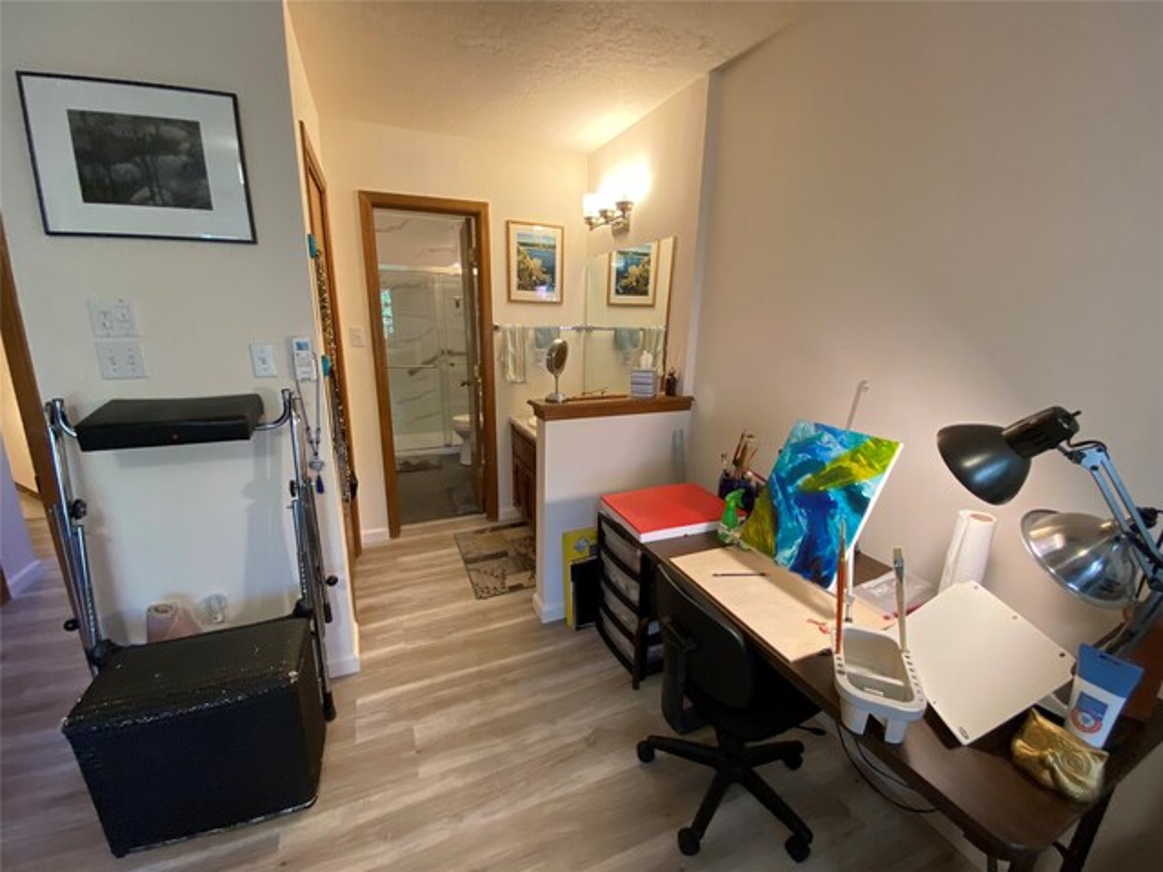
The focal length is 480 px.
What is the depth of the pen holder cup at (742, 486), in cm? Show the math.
Edges: (719, 482), (757, 495)
Real size ≈ 15.3 cm
Size in pixels = √((757 - 719)² + (495 - 482)²) = 40 px
Distance from the camera = focal length × real size / size in pixels = 480 × 15.3 / 40 = 183.6 cm
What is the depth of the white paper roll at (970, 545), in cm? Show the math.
Edges: (962, 510), (943, 591)
Real size ≈ 21.1 cm
Size in pixels = √((962 - 943)² + (591 - 510)²) = 83 px
Distance from the camera = focal length × real size / size in pixels = 480 × 21.1 / 83 = 122.0 cm
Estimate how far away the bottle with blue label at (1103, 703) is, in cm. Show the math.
Edges: (1115, 655), (1081, 740)
Real size ≈ 15.5 cm
Size in pixels = √((1115 - 1081)² + (740 - 655)²) = 92 px
Distance from the camera = focal length × real size / size in pixels = 480 × 15.5 / 92 = 80.9 cm
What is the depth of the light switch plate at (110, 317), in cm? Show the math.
Edges: (89, 319), (135, 319)
Real size ≈ 13.6 cm
Size in pixels = 135 - 89 = 46 px
Distance from the camera = focal length × real size / size in pixels = 480 × 13.6 / 46 = 141.9 cm
